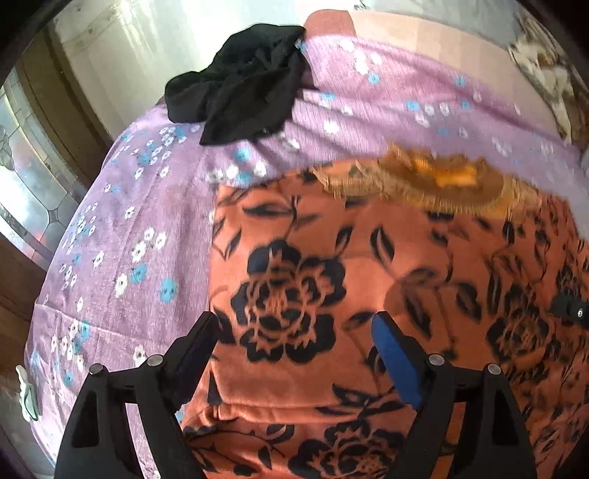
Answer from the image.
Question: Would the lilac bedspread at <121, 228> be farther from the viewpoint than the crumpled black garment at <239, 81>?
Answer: No.

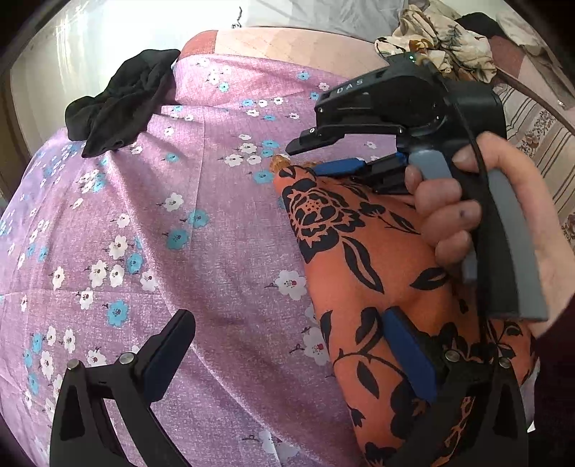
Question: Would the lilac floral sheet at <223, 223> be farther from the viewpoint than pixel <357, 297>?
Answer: Yes.

